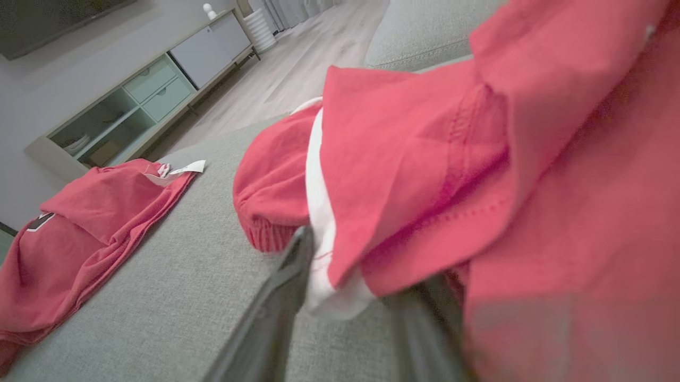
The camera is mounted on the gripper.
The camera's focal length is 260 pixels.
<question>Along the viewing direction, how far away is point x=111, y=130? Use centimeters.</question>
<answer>169.7</answer>
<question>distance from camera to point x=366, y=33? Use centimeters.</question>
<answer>170.5</answer>
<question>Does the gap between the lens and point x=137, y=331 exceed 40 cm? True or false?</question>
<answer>False</answer>
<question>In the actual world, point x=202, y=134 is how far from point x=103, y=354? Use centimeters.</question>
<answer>191.1</answer>
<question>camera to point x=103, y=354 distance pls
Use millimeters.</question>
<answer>160</answer>
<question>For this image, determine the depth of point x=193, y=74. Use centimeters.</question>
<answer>197.1</answer>
